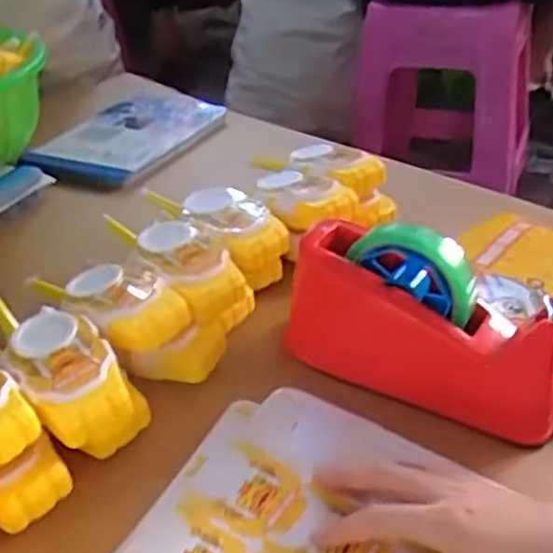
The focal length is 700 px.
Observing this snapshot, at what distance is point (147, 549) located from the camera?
0.409 metres

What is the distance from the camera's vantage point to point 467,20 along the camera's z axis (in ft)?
3.880

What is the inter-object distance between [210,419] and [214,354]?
0.050 meters

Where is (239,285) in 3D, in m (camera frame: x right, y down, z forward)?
(-0.029, 0.007, 0.541)

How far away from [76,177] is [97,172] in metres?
0.025

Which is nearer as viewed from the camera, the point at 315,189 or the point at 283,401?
the point at 283,401

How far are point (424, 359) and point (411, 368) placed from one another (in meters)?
0.013

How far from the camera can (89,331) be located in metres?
0.480

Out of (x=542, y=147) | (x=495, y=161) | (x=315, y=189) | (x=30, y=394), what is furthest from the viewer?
(x=542, y=147)

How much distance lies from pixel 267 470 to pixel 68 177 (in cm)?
51.4

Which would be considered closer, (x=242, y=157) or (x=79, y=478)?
(x=79, y=478)

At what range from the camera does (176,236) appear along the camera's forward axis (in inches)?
22.68

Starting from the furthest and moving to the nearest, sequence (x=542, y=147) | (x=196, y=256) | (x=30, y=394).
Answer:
(x=542, y=147) > (x=196, y=256) > (x=30, y=394)

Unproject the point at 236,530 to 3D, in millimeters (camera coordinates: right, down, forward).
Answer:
(-24, 154, 420)

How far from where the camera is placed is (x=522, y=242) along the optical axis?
24.67 inches

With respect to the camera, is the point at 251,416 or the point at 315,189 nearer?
the point at 251,416

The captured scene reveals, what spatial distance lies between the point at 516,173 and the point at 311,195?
1030 millimetres

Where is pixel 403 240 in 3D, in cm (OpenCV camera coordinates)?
(8.6, -2.5, 47.5)

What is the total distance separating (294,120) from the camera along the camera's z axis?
5.713ft

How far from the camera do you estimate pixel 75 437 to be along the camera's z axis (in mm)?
433

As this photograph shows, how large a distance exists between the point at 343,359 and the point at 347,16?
1.180 metres

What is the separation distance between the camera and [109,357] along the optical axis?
45.6 centimetres

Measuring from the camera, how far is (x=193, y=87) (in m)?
2.686
